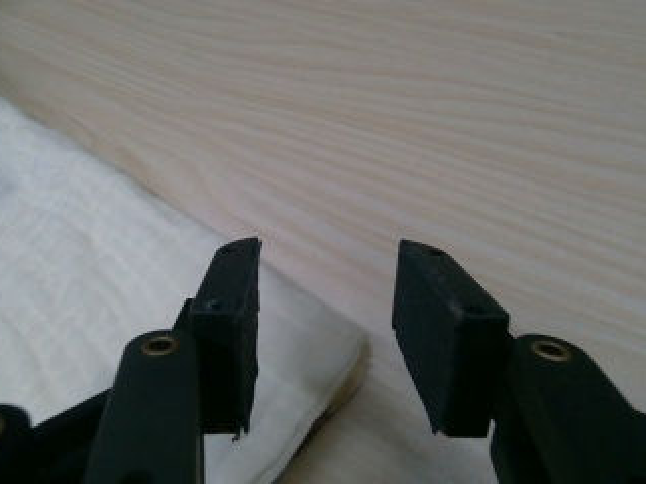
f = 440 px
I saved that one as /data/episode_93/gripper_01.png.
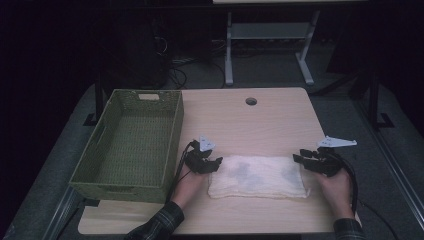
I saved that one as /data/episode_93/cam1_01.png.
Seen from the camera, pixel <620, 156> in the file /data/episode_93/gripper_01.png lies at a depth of 18.1 cm.
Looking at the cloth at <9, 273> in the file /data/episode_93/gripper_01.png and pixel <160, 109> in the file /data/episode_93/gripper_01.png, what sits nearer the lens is the cloth at <9, 273> in the file /data/episode_93/gripper_01.png.
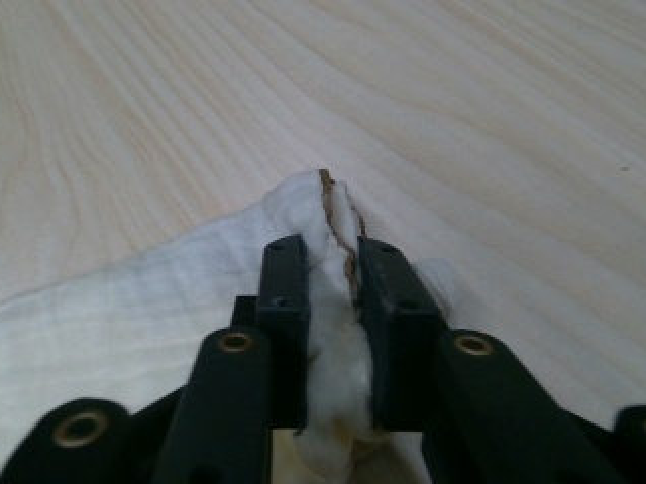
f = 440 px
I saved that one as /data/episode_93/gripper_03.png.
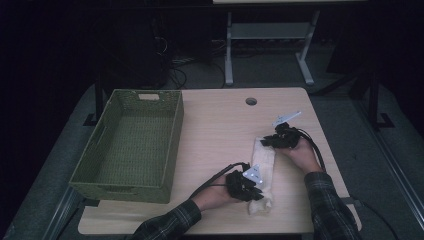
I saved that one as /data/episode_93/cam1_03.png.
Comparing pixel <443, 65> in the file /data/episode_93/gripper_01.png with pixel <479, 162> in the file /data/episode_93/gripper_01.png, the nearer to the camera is pixel <479, 162> in the file /data/episode_93/gripper_01.png.
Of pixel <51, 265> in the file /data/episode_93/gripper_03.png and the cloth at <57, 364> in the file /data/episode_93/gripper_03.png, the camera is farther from pixel <51, 265> in the file /data/episode_93/gripper_03.png.
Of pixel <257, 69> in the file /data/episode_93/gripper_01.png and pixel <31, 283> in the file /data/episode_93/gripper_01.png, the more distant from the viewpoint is pixel <257, 69> in the file /data/episode_93/gripper_01.png.
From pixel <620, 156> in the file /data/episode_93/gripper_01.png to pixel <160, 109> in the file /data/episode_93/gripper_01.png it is 20.5 cm.
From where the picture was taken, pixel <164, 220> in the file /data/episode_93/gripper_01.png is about 17.4 cm away.
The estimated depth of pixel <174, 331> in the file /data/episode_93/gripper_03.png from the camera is 8.9 cm.
